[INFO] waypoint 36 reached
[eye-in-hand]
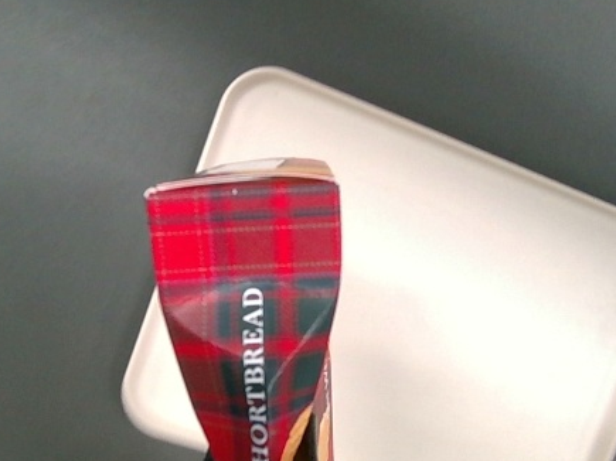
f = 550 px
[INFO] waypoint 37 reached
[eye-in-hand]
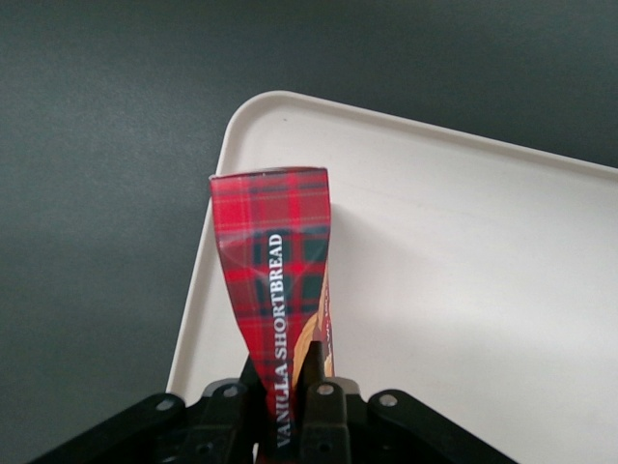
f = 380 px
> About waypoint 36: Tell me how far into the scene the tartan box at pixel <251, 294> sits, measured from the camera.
Estimated at 12.3 centimeters.
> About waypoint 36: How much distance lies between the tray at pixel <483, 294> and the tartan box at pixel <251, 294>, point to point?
It's about 32.7 centimeters.
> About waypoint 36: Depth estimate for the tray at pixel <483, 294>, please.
Approximately 41.4 centimeters.
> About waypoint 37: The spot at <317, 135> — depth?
That's 24.4 centimeters.
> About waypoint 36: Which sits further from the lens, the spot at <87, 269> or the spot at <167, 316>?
My answer is the spot at <87, 269>.
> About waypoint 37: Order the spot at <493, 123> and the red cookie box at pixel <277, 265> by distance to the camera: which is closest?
The red cookie box at pixel <277, 265>, by the look of it.
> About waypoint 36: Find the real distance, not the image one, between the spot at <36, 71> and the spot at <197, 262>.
Approximately 30.6 centimeters.
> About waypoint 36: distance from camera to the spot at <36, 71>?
Close to 36.2 centimeters.
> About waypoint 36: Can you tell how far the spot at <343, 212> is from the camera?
Approximately 39.5 centimeters.
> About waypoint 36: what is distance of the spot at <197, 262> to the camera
Its depth is about 12.2 centimeters.
